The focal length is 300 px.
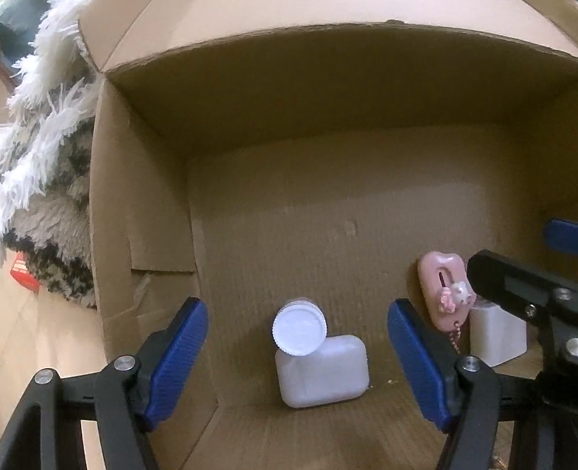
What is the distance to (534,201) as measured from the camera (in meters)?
0.186

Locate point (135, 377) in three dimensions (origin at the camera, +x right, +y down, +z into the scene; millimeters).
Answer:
(-41, 39, 68)

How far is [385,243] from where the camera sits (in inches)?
7.45

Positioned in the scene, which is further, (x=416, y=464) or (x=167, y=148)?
(x=167, y=148)

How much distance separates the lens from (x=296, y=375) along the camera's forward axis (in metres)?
0.164

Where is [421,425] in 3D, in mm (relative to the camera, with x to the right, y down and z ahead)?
(65, 97, 121)

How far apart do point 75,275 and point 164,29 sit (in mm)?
187

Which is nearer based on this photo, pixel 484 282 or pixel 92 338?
pixel 484 282

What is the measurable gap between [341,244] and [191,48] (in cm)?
14.1

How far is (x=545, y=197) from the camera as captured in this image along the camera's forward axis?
7.04 inches

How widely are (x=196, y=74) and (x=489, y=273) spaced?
0.473 ft

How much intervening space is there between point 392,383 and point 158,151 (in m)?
0.202

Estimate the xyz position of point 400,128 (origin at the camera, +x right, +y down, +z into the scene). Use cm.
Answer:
(7.9, -7.5, 19.6)

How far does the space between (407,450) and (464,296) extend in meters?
0.100

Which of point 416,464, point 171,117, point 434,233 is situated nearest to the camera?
point 416,464

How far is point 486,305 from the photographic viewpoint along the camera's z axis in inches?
6.42

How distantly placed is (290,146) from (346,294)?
0.339 feet

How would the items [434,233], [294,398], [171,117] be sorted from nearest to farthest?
[171,117]
[294,398]
[434,233]

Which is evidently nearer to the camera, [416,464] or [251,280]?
[416,464]

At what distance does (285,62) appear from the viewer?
0.115m

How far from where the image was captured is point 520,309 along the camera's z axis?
0.258 feet

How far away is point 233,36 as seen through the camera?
98mm

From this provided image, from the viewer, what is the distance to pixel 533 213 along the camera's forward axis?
0.608 feet
